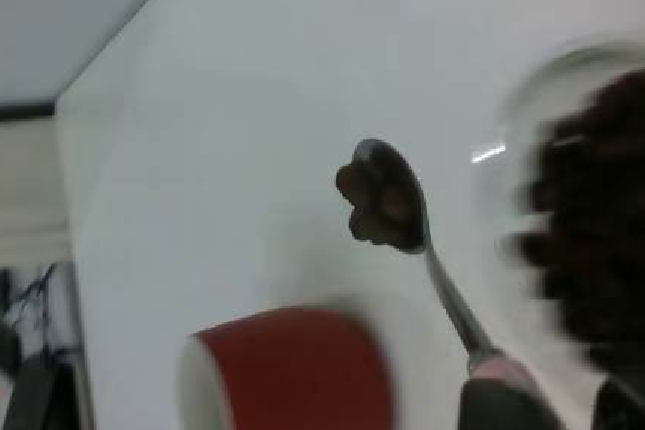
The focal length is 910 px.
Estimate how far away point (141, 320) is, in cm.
83.6
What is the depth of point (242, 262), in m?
0.591
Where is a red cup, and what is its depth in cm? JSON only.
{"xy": [285, 387], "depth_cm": 41.6}
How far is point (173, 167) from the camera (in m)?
0.698
